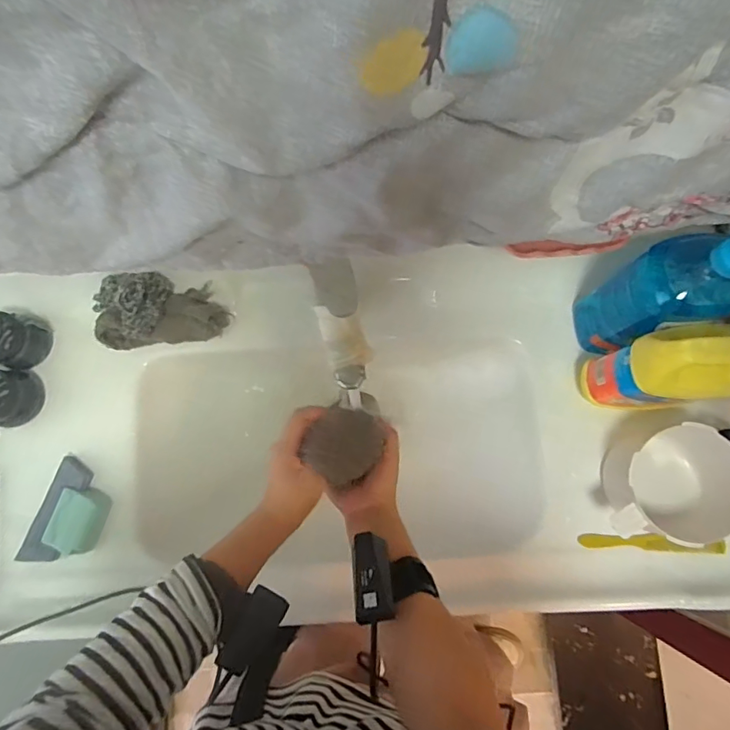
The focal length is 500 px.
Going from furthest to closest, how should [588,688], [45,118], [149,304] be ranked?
[588,688], [149,304], [45,118]

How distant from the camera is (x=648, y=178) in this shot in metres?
0.301

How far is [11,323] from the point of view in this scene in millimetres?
640

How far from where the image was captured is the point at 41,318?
687 mm

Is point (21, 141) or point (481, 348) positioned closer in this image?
point (21, 141)

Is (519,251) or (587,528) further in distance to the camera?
(587,528)

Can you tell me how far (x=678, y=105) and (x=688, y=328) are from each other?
28.7 cm

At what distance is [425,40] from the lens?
0.182 meters

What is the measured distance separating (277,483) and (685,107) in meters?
0.426

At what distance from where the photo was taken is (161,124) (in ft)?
0.769

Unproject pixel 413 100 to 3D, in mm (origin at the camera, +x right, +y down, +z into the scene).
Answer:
(20, -108, 204)

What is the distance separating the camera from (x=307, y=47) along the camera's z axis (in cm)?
18.4

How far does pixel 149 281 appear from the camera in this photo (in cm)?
62.1

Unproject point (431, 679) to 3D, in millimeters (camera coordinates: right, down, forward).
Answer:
(53, 251, 401)

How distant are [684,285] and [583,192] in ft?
0.777

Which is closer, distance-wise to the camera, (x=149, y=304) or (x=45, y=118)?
(x=45, y=118)

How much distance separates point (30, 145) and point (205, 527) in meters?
0.560

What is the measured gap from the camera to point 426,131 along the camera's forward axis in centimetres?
24.4

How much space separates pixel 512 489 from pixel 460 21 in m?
0.600

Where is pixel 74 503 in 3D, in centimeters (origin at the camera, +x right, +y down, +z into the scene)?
(-36.1, 17.2, 62.3)

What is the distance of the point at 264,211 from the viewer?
300mm

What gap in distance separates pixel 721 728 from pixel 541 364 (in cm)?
144.5

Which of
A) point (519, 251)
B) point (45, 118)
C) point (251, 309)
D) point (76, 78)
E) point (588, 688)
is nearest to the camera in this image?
point (76, 78)
